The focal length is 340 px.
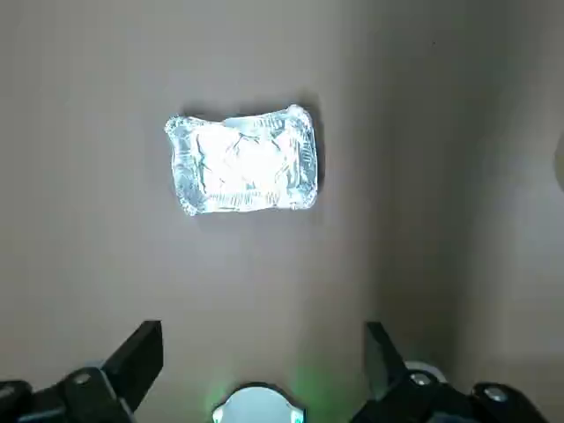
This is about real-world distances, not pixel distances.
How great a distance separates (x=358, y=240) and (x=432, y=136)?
20.9 cm

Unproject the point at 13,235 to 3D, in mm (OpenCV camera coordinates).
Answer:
(-494, 35, 620)

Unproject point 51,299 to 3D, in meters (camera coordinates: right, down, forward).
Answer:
(-0.449, 0.161, 0.657)

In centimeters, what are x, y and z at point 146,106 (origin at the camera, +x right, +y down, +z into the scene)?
(-22.0, -17.7, 54.7)

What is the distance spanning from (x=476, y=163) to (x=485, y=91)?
112mm

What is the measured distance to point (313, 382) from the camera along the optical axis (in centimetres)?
69.5

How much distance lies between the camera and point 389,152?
21.92 inches

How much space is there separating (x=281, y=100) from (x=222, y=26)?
139 mm

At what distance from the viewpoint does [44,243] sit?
62.3 centimetres

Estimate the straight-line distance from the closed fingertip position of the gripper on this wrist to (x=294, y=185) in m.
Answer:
0.408

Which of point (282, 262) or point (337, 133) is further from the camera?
point (282, 262)

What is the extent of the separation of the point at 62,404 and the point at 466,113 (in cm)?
60.5

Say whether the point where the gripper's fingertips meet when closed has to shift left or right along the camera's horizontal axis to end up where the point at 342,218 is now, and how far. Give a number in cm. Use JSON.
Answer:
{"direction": "right", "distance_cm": 11.0}

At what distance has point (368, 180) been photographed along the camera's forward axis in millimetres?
571

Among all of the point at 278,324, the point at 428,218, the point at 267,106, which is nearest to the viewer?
the point at 267,106

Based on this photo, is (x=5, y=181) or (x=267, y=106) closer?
(x=267, y=106)

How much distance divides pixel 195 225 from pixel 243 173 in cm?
13.2

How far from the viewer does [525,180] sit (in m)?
0.563

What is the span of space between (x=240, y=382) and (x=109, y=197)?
0.446 meters

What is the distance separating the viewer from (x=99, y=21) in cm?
51.4

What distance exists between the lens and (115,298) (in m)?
0.652

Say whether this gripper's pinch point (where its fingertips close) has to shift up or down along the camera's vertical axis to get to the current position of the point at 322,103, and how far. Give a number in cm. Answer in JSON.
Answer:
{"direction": "up", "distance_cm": 22.9}

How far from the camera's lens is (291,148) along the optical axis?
21.33 inches

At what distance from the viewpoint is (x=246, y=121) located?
20.52 inches

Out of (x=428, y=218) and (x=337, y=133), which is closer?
(x=337, y=133)

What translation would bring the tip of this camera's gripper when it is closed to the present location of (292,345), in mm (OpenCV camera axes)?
(25, 202, 514)

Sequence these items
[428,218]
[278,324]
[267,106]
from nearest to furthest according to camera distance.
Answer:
[267,106]
[428,218]
[278,324]
